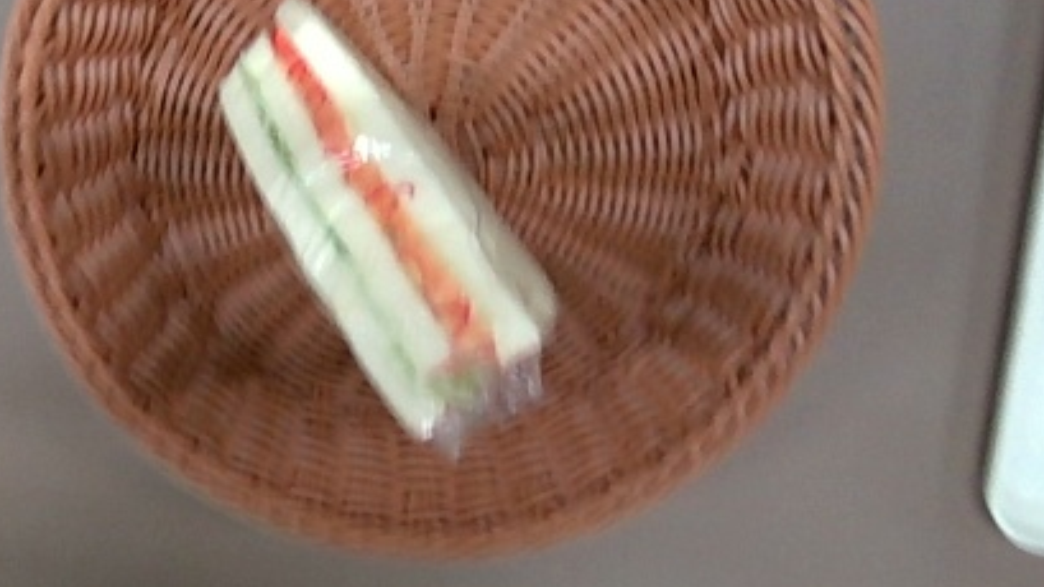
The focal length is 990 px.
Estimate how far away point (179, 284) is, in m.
0.39
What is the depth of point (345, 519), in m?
0.38
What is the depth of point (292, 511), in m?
0.38
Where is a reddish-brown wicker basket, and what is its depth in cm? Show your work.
Location: (95, 85)
Edges: (1, 128), (881, 128)
Size in pixels = 881 - 1 = 880 px
Physical size ~ 28.5 cm
Distance = focal length * physical size / size in pixels = 990 * 28.5 / 880 = 32.1 cm
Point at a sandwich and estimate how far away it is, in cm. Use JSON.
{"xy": [386, 248], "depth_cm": 29.1}
